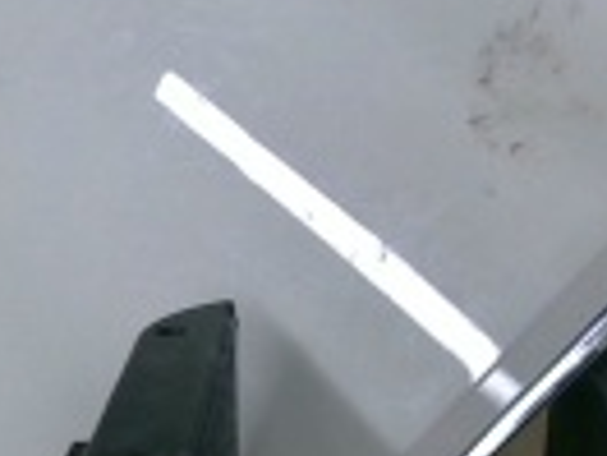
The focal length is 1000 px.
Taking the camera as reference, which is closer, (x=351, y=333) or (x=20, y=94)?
(x=351, y=333)

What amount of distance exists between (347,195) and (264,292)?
0.014 meters

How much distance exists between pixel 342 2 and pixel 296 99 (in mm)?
12

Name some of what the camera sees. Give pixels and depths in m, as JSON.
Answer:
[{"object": "tray", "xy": [213, 57], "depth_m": 0.122}]

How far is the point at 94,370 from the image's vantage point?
0.112m

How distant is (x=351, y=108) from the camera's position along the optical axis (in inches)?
4.45

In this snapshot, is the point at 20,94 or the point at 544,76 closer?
the point at 544,76

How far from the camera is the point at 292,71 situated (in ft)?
0.385

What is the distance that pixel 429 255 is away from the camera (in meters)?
0.104

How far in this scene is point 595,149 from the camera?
0.334 ft

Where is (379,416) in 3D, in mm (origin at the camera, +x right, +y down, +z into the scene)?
(8, 19, 100)

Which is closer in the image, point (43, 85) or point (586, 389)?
point (586, 389)

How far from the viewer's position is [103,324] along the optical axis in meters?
0.115

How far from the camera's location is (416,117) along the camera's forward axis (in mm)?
110

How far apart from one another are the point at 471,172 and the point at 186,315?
0.033m

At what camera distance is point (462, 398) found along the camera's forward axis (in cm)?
9.8

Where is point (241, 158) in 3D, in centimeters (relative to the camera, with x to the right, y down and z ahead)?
(-0.7, -0.8, 11.7)

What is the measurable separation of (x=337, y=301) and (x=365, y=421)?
0.013 meters
